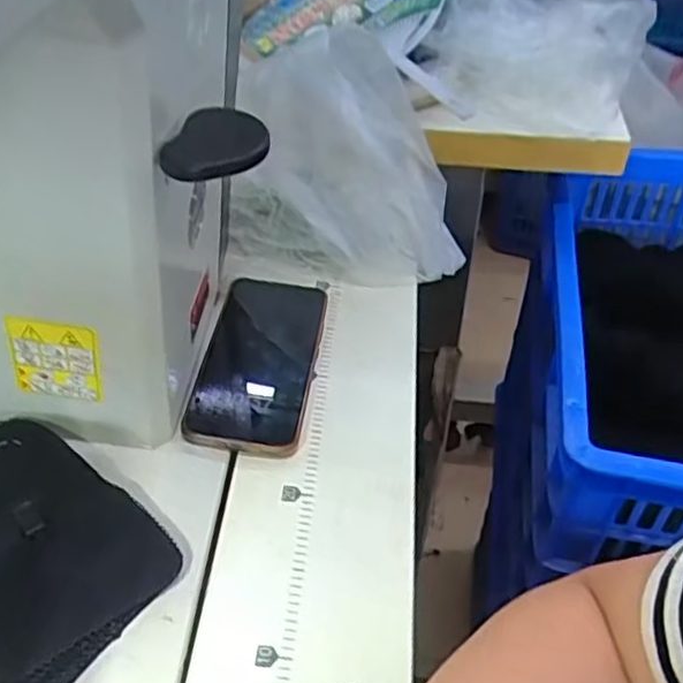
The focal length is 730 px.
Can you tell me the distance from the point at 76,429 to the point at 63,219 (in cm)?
15.5

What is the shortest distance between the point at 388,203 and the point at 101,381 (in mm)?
268

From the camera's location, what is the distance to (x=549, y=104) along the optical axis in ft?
2.272

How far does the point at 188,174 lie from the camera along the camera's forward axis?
12.55 inches

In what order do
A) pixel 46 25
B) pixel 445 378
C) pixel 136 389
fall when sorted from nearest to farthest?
1. pixel 46 25
2. pixel 136 389
3. pixel 445 378

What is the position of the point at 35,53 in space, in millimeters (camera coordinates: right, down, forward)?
(-120, -113, 283)

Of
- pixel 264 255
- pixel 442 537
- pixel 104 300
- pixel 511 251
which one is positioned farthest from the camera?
pixel 511 251

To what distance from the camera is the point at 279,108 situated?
575 millimetres

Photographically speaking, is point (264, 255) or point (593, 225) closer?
point (264, 255)

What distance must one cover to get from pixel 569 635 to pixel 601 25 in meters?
0.572

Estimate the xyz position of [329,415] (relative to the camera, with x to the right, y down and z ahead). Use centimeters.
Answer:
(-0.8, 4.9, 48.6)

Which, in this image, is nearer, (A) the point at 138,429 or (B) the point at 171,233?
(A) the point at 138,429

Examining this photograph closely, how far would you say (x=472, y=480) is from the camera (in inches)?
54.22

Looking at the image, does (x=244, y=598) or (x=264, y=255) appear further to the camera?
(x=264, y=255)

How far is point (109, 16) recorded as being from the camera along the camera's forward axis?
0.265 meters

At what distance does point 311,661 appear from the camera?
374 millimetres

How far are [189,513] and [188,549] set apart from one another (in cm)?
2.5

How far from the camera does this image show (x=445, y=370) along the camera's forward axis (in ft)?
3.640

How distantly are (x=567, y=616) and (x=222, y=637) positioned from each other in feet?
0.577

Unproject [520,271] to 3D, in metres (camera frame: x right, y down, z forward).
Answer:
(0.438, -0.173, 1.822)

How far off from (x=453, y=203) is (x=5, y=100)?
2.719 feet

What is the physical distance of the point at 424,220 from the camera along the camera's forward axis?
1.856 feet

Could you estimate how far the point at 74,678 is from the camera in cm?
34.8
